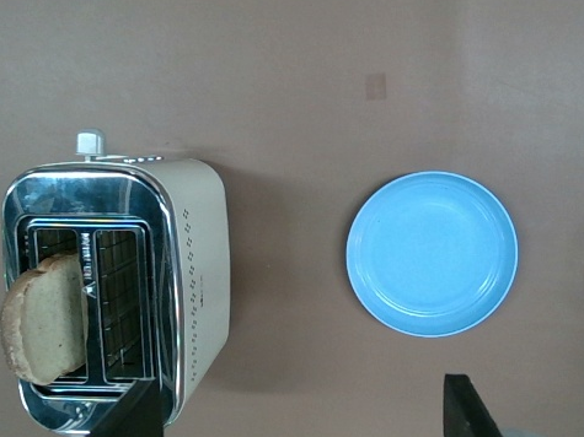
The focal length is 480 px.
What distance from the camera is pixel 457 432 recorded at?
12.9cm

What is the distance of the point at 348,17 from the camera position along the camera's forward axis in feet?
1.746

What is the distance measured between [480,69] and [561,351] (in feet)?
1.178

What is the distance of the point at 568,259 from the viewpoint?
0.543 m

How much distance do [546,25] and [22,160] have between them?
0.641 m

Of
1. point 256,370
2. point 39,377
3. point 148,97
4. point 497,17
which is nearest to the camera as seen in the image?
point 39,377

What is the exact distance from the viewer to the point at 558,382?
1.866 feet

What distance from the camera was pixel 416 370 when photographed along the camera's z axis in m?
0.591

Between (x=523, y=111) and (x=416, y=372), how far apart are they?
1.127 feet

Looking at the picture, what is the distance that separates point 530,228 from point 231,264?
0.364 m

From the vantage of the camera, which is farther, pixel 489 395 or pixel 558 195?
pixel 489 395

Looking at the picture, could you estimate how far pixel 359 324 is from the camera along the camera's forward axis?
1.936 ft

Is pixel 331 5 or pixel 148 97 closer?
pixel 331 5

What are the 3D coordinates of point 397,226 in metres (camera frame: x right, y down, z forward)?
(0.125, 0.009, 0.556)

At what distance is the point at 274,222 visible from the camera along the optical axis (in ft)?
1.913

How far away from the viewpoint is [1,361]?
0.661 meters

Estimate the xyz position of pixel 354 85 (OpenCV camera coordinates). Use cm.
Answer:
(7.3, -15.4, 54.4)

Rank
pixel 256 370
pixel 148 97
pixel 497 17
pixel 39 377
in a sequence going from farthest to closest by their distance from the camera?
1. pixel 256 370
2. pixel 148 97
3. pixel 497 17
4. pixel 39 377

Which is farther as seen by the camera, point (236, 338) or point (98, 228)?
point (236, 338)

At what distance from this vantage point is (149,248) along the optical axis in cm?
41.6

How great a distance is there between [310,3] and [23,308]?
0.416m

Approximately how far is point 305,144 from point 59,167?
261mm

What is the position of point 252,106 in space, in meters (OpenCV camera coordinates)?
(-0.045, -0.132, 0.563)
